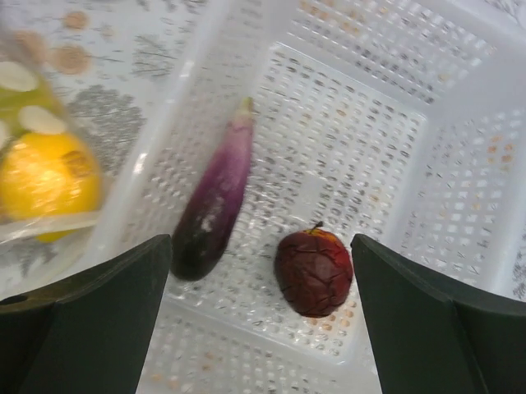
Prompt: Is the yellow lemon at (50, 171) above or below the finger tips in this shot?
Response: Above

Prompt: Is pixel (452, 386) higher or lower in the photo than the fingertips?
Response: Lower

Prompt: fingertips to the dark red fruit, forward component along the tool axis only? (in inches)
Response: 1.6

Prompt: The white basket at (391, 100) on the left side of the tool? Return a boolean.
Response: False

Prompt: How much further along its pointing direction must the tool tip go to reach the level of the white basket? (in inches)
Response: 8.1

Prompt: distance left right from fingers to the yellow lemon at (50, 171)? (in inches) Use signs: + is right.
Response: -5.9

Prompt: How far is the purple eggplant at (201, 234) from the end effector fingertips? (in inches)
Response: 4.5

